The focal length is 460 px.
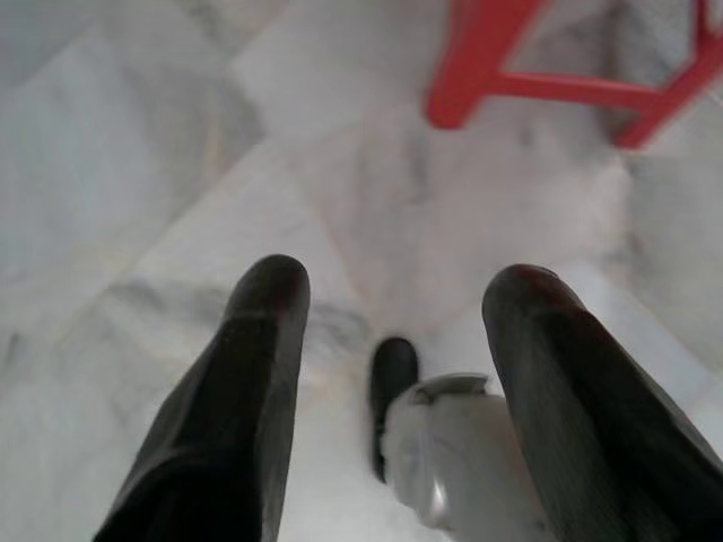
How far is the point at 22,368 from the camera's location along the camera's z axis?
672 mm

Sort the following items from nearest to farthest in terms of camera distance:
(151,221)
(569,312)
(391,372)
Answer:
(569,312) < (391,372) < (151,221)

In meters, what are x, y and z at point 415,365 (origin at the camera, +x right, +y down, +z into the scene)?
(0.071, 0.130, 0.648)

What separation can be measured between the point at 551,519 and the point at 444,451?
18.5 cm

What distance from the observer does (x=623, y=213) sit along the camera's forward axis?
690mm

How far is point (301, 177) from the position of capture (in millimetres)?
694

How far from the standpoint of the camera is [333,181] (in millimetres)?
694

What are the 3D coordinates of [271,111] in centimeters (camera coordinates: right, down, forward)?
(-14.4, -25.1, 71.7)

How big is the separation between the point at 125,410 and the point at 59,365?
0.120 m

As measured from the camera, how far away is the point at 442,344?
2.191ft

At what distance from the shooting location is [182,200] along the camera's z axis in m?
0.698

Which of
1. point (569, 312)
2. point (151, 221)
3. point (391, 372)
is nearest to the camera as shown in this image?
point (569, 312)

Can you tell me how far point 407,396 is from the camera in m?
0.337

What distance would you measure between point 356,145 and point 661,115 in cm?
41.7

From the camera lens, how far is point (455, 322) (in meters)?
0.671

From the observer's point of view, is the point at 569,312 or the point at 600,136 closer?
the point at 569,312

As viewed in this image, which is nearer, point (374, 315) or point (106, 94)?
point (374, 315)

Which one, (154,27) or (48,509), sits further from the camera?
(154,27)

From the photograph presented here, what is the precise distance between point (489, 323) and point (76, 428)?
29.25 inches

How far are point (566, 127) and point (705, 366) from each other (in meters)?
0.408

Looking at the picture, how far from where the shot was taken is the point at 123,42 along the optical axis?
2.686 feet

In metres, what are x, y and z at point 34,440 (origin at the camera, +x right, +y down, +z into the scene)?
(-0.472, 0.241, 0.662)

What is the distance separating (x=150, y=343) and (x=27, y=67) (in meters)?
0.593
